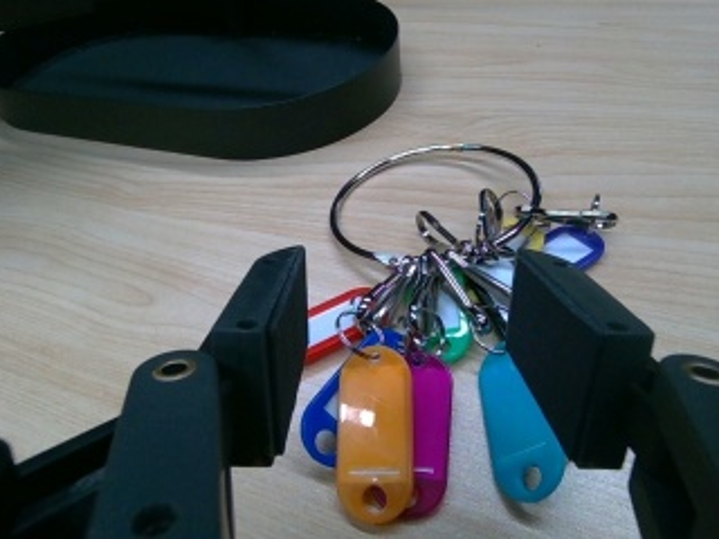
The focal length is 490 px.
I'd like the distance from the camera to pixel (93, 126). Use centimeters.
approximately 28.3 cm
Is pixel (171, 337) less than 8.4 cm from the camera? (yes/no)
no
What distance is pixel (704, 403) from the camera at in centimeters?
approximately 6.0 cm
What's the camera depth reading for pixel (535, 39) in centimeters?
approximately 32.0 cm
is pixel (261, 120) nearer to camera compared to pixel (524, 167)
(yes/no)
no
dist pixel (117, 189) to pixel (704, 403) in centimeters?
approximately 26.4 cm
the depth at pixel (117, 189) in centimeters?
approximately 25.5 cm
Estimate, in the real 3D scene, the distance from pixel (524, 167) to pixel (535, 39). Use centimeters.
approximately 16.6 cm
